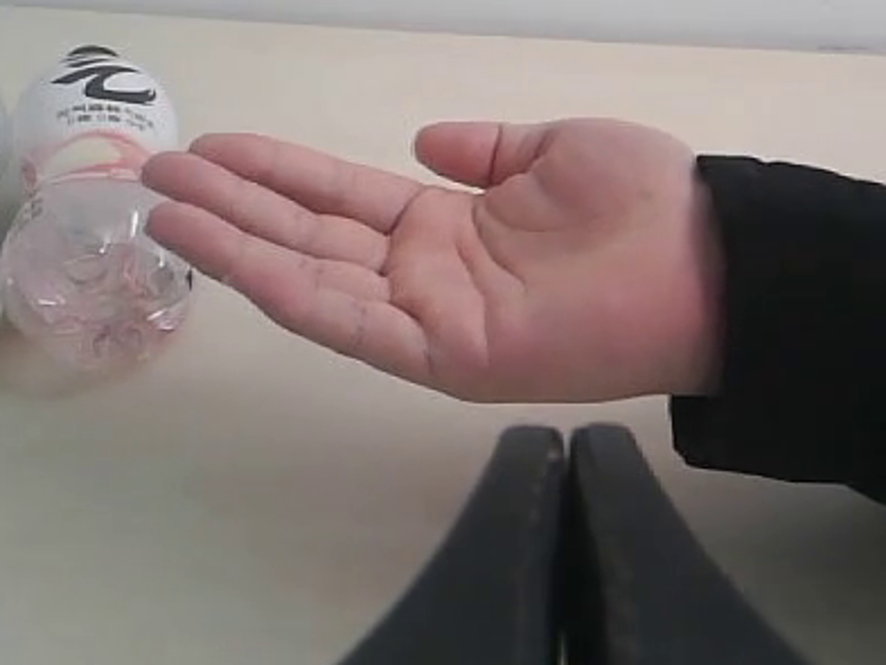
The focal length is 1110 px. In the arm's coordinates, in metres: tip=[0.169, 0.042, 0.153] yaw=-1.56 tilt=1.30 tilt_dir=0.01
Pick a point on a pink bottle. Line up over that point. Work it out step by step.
Pink bottle: at (98, 244)
Where the gripper would land: below the picture
Gap right in the picture ~ -0.158 m
Gap up in the picture ~ 0.229 m
Picture right, in the arm's axes = (cos(yaw), sin(yaw)) = (cos(-1.56), sin(-1.56)) = (0.011, -1.000)
Picture up, in the arm's axes = (-sin(yaw), cos(yaw)) = (1.000, 0.011)
Move = gap right * picture right + gap up * picture up = -0.158 * (0.011, -1.000) + 0.229 * (1.000, 0.011) = (0.227, 0.161) m
Goal = tip + move = (0.169, 0.042) + (0.227, 0.161) = (0.396, 0.203) m
Length of the move = sqrt(0.227**2 + 0.161**2) = 0.278 m
Lined up to begin with (within 0.02 m)? 0.278 >= 0.02, so no
